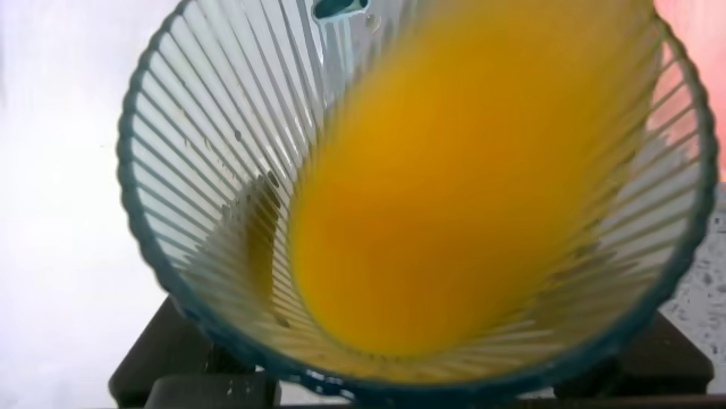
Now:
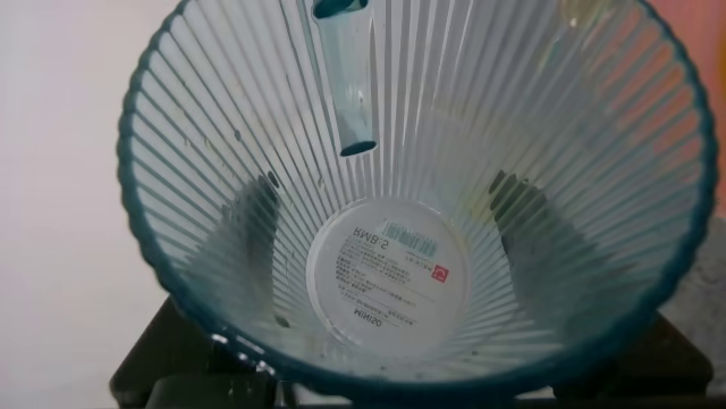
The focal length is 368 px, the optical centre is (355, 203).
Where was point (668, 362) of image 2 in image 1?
on the gripper
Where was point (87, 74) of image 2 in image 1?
out of view
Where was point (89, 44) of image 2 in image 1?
out of view
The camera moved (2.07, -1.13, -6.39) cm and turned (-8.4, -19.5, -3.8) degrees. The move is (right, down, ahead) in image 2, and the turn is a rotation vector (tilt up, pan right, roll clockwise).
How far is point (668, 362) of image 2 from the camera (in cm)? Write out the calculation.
Match in image 1: it moves with the camera, so can't triangulate
Estimated depth ≈ 6.9 cm
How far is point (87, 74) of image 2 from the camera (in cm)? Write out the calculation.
Match in image 1: out of view, so can't triangulate
Estimated depth ≈ 28.2 cm
